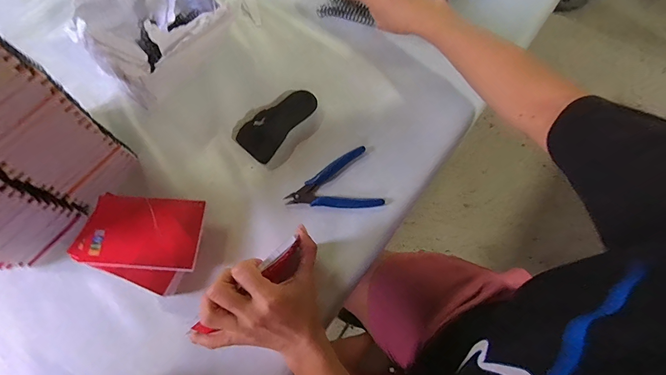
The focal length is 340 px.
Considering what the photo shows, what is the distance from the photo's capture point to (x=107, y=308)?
1.299 feet

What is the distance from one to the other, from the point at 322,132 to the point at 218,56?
21.6cm

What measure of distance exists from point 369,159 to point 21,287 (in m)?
0.447

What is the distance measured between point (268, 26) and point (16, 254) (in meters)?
0.448

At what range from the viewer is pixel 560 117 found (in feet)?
1.081

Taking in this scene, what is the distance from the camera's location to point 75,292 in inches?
15.80

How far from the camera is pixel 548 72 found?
363mm

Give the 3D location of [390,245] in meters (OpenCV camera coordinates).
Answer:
(0.198, 0.200, 1.183)

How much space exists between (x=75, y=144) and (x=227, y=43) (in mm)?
267

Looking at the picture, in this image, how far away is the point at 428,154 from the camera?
0.457 m

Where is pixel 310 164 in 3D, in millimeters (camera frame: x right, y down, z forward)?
(-31, -31, 460)

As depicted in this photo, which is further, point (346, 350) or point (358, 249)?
point (346, 350)

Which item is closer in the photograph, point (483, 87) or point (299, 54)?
point (483, 87)

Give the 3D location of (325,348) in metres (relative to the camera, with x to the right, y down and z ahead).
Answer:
(-0.008, 0.162, 0.345)

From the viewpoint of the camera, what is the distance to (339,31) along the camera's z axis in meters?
0.533

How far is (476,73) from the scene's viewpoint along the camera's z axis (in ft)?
1.328

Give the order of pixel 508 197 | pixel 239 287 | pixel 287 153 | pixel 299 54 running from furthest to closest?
pixel 508 197, pixel 299 54, pixel 287 153, pixel 239 287

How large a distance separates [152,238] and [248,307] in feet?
0.536

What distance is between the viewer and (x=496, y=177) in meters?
1.262

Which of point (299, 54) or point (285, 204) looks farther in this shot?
point (299, 54)

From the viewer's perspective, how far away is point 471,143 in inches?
50.02

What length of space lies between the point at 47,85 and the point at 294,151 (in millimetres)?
264

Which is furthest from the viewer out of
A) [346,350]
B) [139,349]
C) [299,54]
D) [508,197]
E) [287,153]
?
[508,197]
